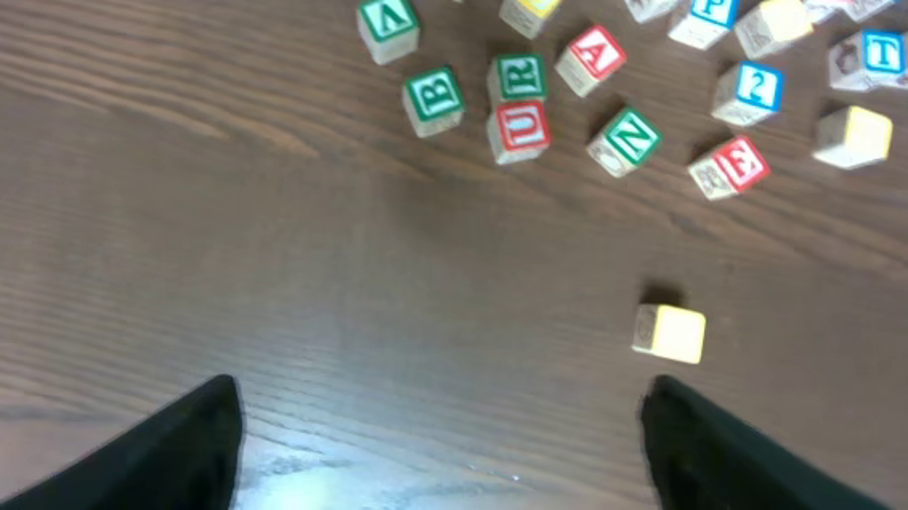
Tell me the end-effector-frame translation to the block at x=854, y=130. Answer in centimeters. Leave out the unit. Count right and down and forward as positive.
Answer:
(27.9, 2.5, 26.9)
